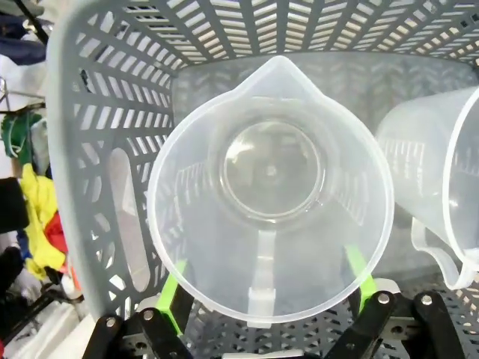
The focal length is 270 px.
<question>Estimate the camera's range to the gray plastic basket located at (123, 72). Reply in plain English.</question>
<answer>That's 13.4 centimeters.</answer>
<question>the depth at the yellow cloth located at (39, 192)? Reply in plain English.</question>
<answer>Roughly 100.2 centimeters from the viewpoint.</answer>
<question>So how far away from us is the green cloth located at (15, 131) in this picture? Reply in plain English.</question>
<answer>The depth is 99.1 centimeters.</answer>
